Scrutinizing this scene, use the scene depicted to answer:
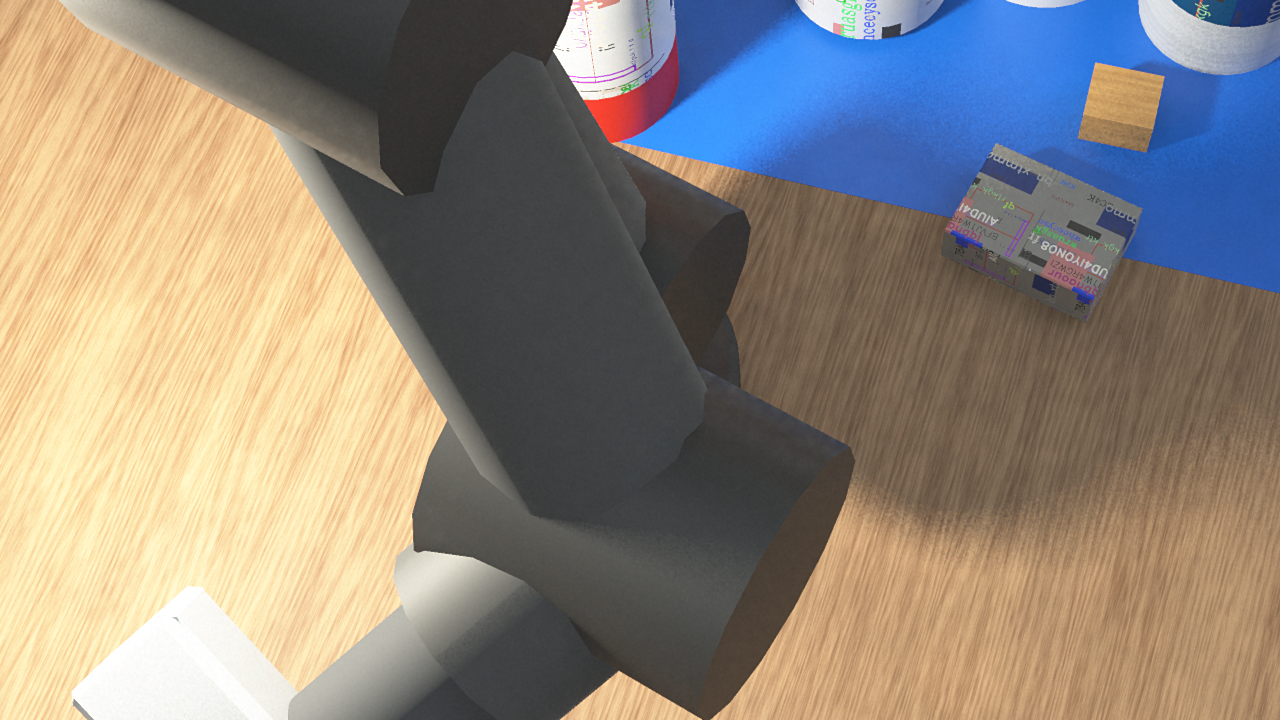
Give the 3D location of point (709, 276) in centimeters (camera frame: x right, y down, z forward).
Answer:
(2.7, -3.2, 83.4)

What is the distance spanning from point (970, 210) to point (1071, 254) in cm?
4.9

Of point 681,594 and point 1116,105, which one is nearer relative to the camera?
point 681,594

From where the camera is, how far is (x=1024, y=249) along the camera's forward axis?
3.146 feet

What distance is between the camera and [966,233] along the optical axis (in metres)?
0.964

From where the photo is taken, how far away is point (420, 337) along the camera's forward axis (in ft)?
1.963

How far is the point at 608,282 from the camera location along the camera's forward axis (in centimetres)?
60.1

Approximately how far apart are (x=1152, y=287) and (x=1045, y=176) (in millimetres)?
70

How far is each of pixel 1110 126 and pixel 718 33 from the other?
194 mm

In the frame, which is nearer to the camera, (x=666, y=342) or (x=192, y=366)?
(x=666, y=342)

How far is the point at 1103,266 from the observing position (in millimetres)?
953

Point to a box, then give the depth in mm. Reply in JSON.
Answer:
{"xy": [1040, 232], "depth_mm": 962}

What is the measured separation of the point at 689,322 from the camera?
84.0 cm

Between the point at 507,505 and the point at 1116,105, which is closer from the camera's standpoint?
the point at 507,505

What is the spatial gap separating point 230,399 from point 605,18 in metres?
0.244

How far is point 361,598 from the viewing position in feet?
3.064

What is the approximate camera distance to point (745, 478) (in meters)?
0.627

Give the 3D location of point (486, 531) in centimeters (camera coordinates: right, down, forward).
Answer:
(-4.6, 5.2, 64.6)
